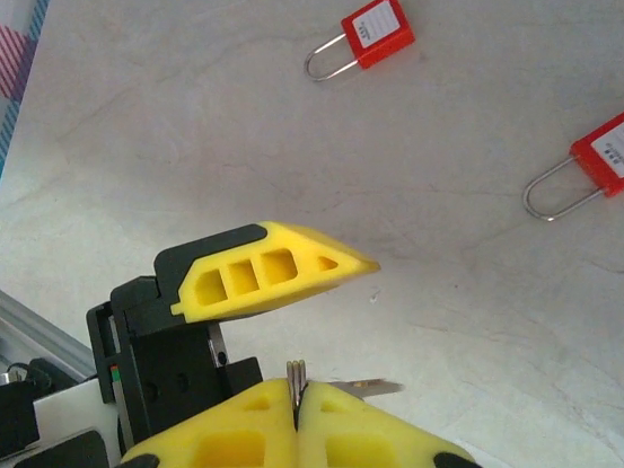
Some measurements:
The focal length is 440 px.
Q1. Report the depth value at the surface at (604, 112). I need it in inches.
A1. Approx. 11.5 in

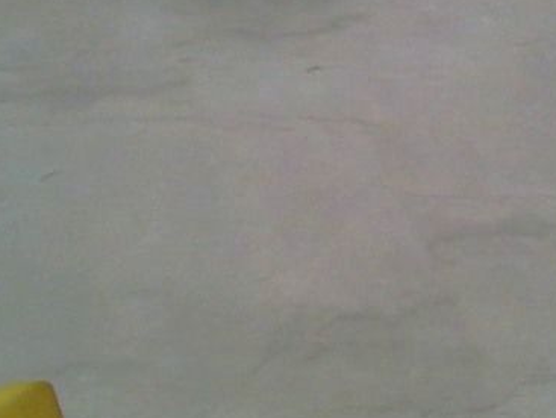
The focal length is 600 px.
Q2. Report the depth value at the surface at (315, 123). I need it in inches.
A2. Approx. 9.6 in

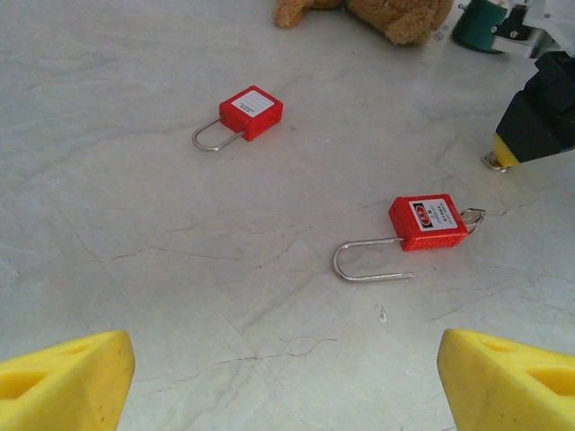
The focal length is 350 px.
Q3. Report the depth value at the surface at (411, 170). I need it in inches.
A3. Approx. 12.6 in

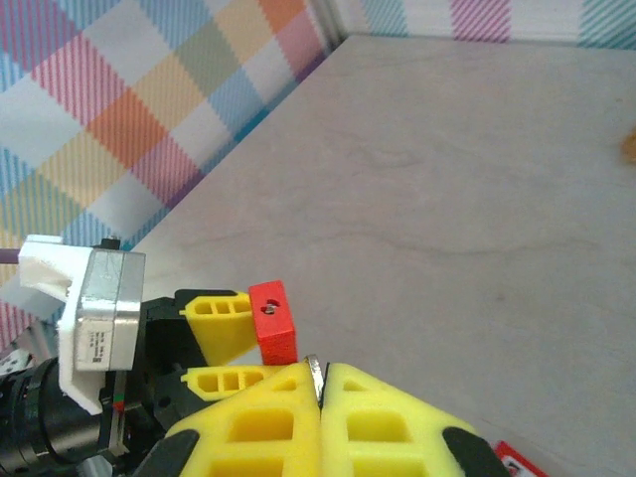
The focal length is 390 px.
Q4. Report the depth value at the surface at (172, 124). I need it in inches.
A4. Approx. 24.9 in

